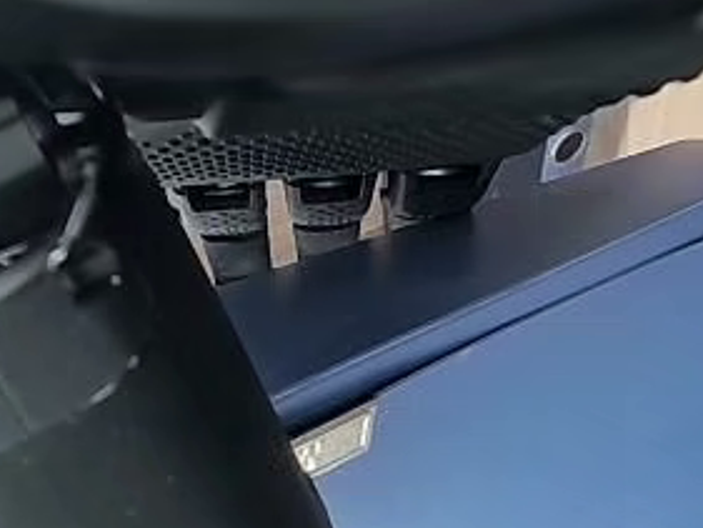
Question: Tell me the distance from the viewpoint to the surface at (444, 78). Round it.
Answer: Maybe 6cm.

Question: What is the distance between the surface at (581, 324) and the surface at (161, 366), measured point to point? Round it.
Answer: Looks like 9cm.

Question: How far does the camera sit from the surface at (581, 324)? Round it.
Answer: Approximately 13cm.

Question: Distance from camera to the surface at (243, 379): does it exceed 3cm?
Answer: yes

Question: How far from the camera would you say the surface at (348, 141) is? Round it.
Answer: Roughly 8cm.

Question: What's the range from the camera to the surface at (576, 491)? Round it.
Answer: Around 15cm.

